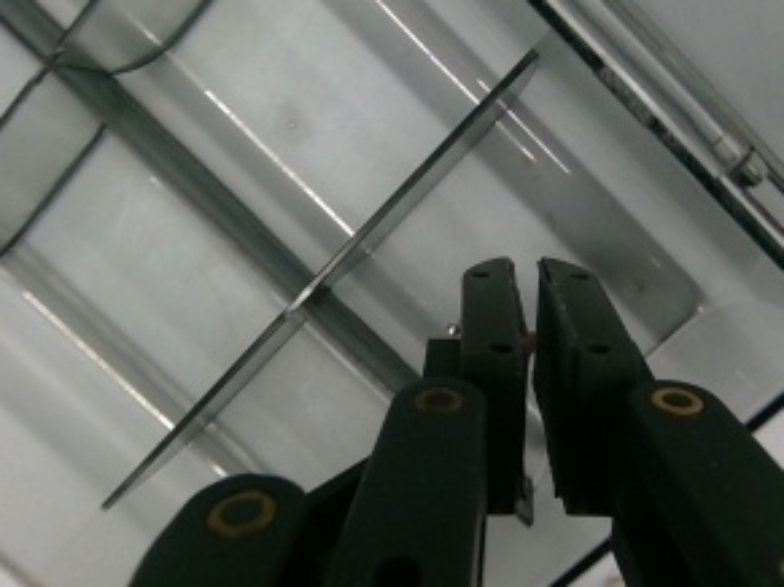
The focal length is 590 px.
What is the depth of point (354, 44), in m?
0.117
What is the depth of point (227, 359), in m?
0.132
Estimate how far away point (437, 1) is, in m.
0.115
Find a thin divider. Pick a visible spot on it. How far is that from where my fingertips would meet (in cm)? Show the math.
Where the fingertips would meet: at (522, 321), depth ≈ 11.2 cm
Thin divider: at (462, 138), depth ≈ 12.0 cm
Forward = object depth - fingertip depth = 12.0 - 11.2 = 0.8 cm
Right of the fingertips ≈ -1.2 cm
Down from the fingertips ≈ -3.7 cm
Straight-line distance = √(forward² + right² + down²) = √(0.8² + (-1.2)² + (-3.7)²) = 4.0 cm
